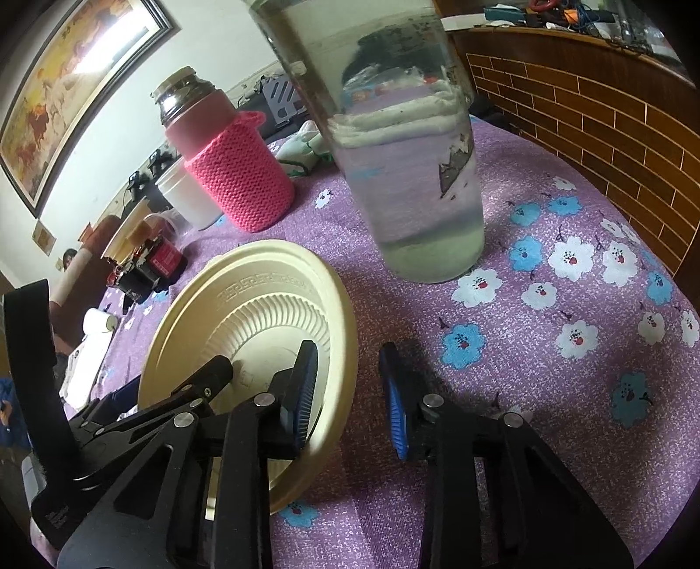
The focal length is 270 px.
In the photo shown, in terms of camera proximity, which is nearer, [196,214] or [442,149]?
[442,149]

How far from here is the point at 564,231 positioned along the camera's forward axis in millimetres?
106

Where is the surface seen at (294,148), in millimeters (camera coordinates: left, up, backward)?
(63, 167, -293)

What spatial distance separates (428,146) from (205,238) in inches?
12.88

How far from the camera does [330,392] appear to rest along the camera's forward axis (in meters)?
0.081

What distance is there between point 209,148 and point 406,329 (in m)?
0.206

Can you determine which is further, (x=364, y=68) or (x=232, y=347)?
(x=232, y=347)

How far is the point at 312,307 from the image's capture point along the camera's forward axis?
0.476ft

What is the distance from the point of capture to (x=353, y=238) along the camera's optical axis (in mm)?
187

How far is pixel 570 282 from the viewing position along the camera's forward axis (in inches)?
3.87

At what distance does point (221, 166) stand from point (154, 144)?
1.589 metres

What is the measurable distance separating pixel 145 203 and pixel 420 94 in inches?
20.04

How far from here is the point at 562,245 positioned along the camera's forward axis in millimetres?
106

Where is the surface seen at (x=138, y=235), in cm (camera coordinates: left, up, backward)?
(25.3, 6.1, -25.2)

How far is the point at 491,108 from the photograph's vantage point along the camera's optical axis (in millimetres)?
709

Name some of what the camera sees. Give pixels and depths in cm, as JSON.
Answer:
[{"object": "cream plate", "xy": [262, 285], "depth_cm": 15.8}]

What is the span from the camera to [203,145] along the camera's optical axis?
185 millimetres
